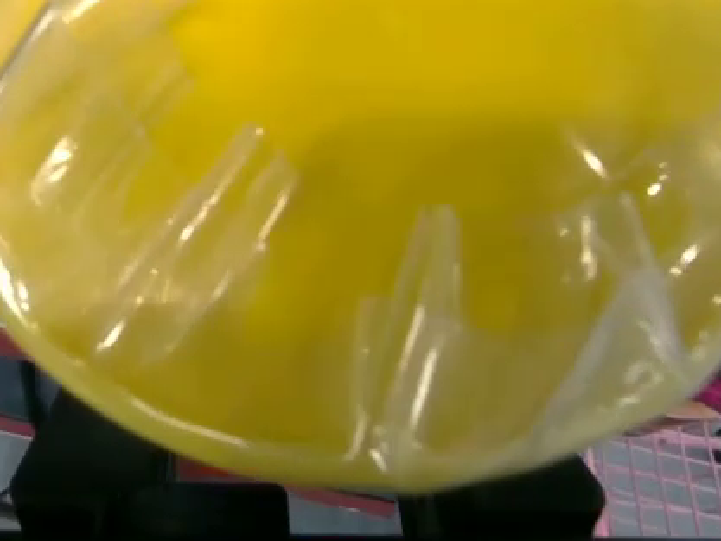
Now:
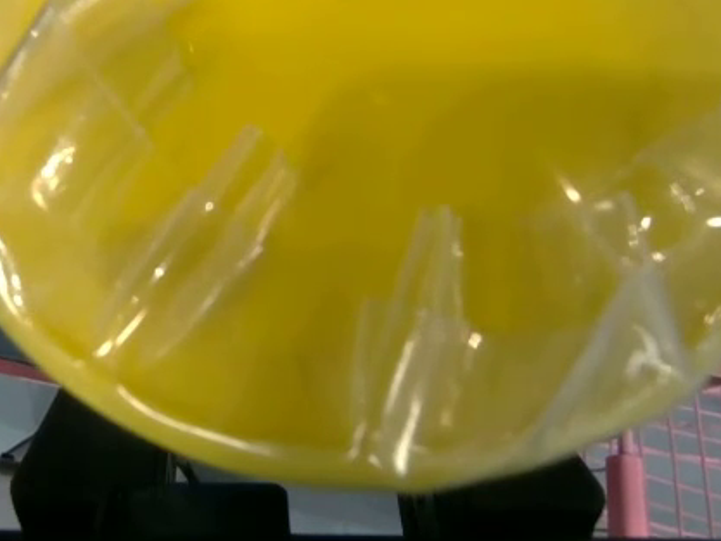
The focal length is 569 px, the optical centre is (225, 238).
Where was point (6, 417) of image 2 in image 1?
out of view
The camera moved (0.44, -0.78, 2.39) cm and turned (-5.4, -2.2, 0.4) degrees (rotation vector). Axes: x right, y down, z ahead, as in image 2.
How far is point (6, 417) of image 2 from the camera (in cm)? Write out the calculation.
In image 1: out of view, so can't triangulate
Estimated depth ≈ 115.3 cm
